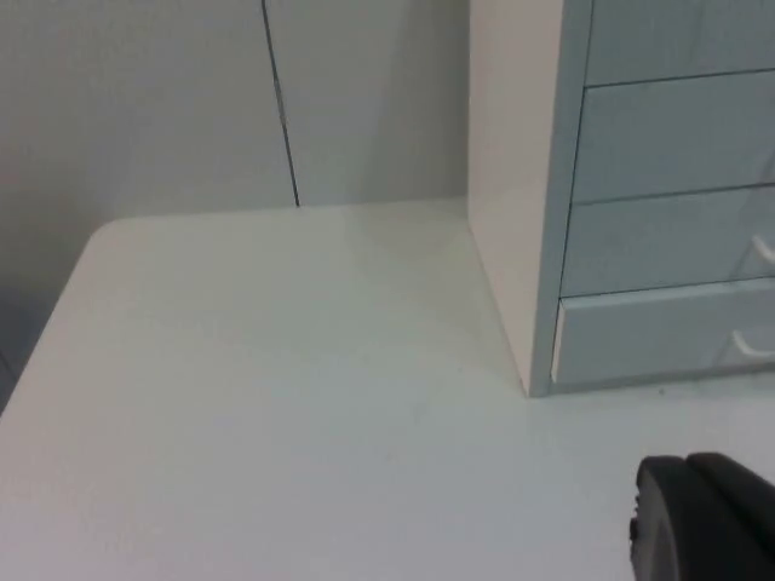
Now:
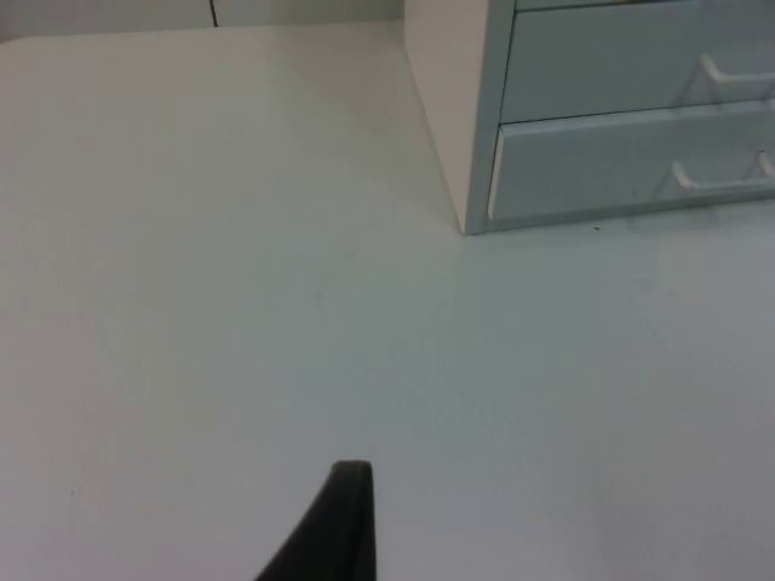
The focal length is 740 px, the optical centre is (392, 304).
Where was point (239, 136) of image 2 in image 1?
[317, 303]
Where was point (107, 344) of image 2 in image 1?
[191, 504]
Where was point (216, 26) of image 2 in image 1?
[298, 205]
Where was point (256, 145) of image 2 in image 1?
[333, 312]
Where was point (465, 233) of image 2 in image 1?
[530, 394]
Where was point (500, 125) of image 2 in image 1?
[561, 298]
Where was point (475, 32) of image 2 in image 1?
[535, 218]
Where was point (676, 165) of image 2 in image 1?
[736, 333]
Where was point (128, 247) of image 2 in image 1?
[215, 409]
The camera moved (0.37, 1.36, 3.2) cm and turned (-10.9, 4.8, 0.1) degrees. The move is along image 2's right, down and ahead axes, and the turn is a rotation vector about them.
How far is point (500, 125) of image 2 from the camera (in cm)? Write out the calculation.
Match in image 1: (561, 298)
Lens distortion: small
With the camera's turn undone = (561, 298) rotated by (10.9, -4.8, -0.1) degrees = (499, 156)
Disparity in y = 156 − 125 = 31 px
Pixels from centre = 156 − 304 = -148 px
Depth = (focal length × move down − pixels from centre × move ahead) / disparity = (740 × 1.36 − (-148) × 3.2) / 31 = (1006.4 − (-473.6)) / 31 = 1480 / 31 = 47.7 cm
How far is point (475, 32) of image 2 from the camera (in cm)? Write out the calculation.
Match in image 1: (535, 218)
Lens distortion: small
With the camera's turn undone = (535, 218) rotated by (10.9, -4.8, -0.1) degrees = (476, 72)
Disparity in y = 72 − 32 = 40 px
Pixels from centre = 72 − 304 = -232 px
Depth = (focal length × move down − pixels from centre × move ahead) / disparity = (740 × 1.36 − (-232) × 3.2) / 40 = (1006.4 − (-742.4)) / 40 = 1748.8 / 40 = 43.7 cm
